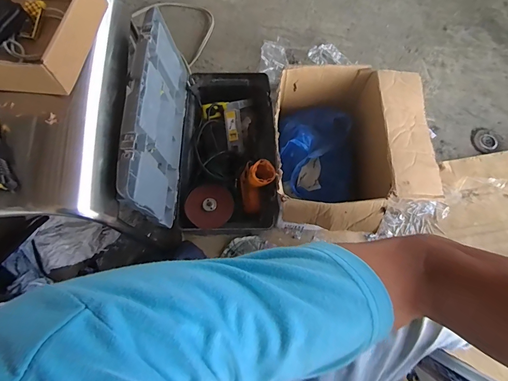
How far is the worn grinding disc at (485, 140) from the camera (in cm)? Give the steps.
Edge pixels: (470, 140), (500, 140)
Actual size ≈ 8.4 cm
Size in the image = 500 - 470 = 30 px
Focal length ≈ 330 px
Distance from the camera = focal length * actual size / size in the image = 330 * 8.4 / 30 = 92.4 cm
